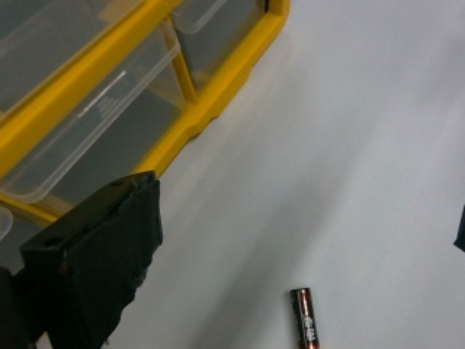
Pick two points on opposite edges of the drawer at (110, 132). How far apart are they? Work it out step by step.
Real size ≈ 11.1 cm
Opposite edges: (36, 204), (174, 70)
Size in the image = √((174 - 36)² + (204 - 70)²) = 192 px
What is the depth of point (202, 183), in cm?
25.0
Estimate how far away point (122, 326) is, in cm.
20.8
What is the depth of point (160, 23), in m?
0.171
